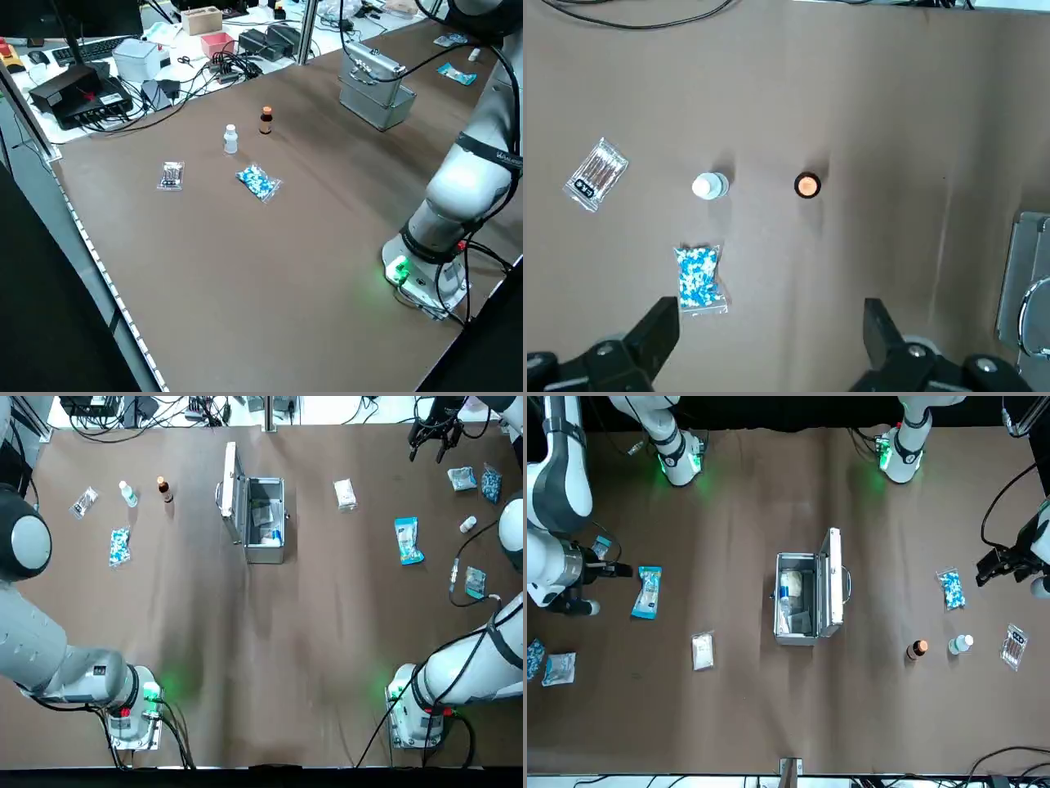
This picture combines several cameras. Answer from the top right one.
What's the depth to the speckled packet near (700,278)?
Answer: 0.609 m.
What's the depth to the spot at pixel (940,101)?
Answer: 0.571 m.
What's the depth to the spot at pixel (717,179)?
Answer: 0.544 m.
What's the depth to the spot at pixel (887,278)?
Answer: 0.599 m.
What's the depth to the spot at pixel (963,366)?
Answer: 0.096 m.
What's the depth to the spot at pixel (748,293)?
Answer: 0.614 m.
